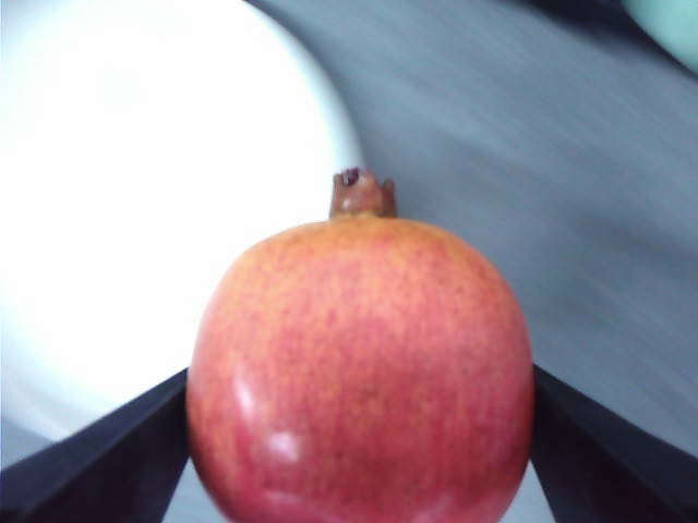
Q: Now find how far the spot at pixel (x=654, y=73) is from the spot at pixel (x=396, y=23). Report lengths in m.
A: Straight line: 0.105 metres.
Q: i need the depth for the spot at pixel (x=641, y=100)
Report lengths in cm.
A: Somewhere near 19.2 centimetres.
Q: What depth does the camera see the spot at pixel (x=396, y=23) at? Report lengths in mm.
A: Maybe 213 millimetres.
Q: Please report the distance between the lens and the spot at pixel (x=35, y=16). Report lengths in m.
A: Roughly 0.223 metres from the viewpoint.
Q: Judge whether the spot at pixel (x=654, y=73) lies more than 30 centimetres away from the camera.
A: No.
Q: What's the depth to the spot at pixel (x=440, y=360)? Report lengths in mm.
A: Depth: 85 millimetres.
